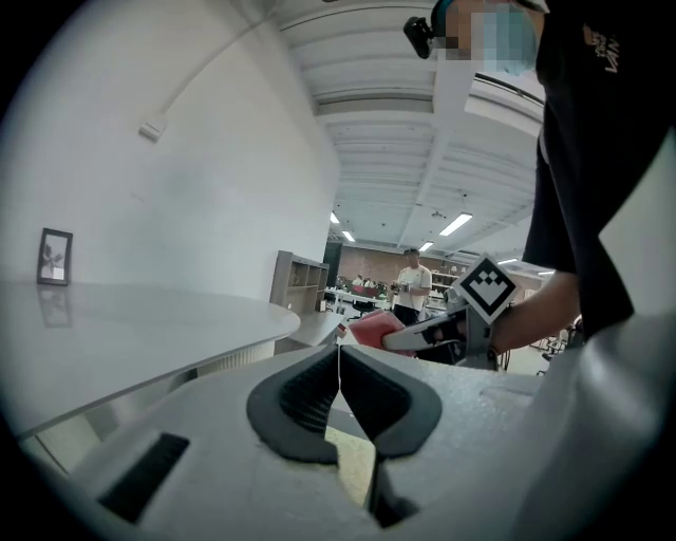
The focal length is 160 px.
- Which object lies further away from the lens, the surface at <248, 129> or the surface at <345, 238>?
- The surface at <345, 238>
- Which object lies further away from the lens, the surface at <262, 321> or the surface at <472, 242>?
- The surface at <472, 242>
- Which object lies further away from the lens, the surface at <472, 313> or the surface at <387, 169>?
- The surface at <387, 169>
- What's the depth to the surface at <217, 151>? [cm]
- About 56.0 cm
